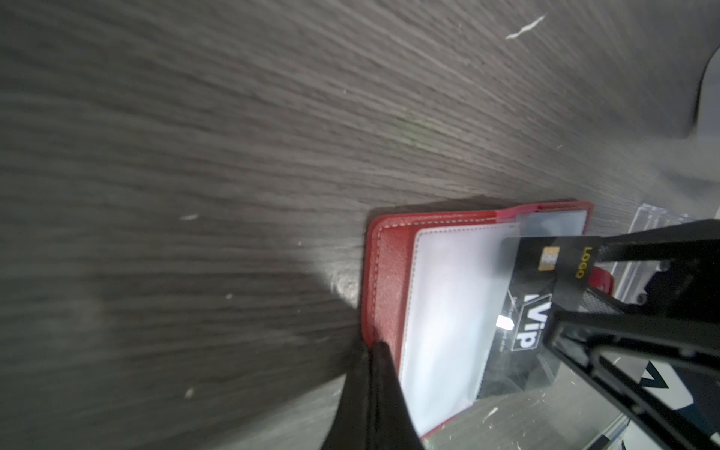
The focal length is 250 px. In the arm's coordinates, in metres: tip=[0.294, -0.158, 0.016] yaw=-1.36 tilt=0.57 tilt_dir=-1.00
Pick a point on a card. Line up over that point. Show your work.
Card: at (545, 295)
Spot straight below the gripper: (363, 362)
Error right in the image ≈ 0.092 m
Error up in the image ≈ 0.008 m
Image right, in the arm's axes = (cos(yaw), sin(yaw)) = (cos(-1.36), sin(-1.36)) = (0.209, -0.978)
Image up, in the arm's axes = (-sin(yaw), cos(yaw)) = (0.978, 0.209)
Move = error right × image right + error up × image up = 0.092 × (0.209, -0.978) + 0.008 × (0.978, 0.209) = (0.027, -0.088) m
New position = tip + move = (0.294, -0.158) + (0.027, -0.088) = (0.321, -0.246) m
Distance to move = √(0.027² + (-0.088)²) = 0.092 m
Lined up before the move (within 0.02 m)? 0.092 ≥ 0.02, so no
